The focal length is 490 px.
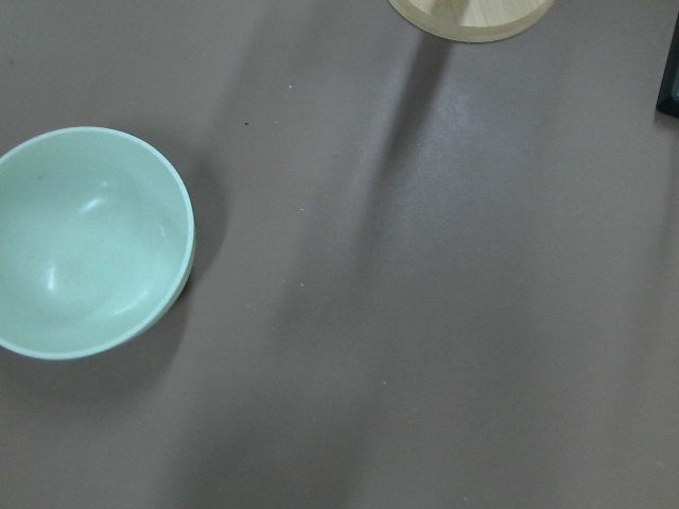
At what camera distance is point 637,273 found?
0.33 metres

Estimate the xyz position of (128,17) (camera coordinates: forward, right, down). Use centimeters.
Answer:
(37.2, -16.1, -17.9)

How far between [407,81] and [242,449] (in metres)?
0.28

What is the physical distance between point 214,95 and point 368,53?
0.388 feet

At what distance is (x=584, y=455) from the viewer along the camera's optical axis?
300mm

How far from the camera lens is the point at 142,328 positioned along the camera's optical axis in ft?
0.86

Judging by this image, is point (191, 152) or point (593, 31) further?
point (593, 31)

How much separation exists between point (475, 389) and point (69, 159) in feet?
0.96

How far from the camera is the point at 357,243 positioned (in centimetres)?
33.1

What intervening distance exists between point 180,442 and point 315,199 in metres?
0.18

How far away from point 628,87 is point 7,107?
0.45 meters

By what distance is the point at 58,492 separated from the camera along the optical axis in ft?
0.95

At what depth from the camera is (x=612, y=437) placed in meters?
0.30

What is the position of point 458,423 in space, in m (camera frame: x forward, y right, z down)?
(0.304, 0.073, 0.106)

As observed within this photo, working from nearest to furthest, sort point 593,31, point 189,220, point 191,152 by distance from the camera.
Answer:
point 189,220, point 191,152, point 593,31

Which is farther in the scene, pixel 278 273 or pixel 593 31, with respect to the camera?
pixel 593 31

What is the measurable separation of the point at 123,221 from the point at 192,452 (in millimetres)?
155

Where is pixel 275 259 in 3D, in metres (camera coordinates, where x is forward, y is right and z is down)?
(0.328, -0.044, 0.004)

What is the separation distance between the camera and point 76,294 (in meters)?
0.31

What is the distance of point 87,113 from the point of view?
352mm

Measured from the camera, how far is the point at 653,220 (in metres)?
0.34

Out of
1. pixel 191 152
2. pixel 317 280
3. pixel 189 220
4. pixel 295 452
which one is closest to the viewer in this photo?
pixel 189 220

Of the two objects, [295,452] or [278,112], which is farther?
[278,112]
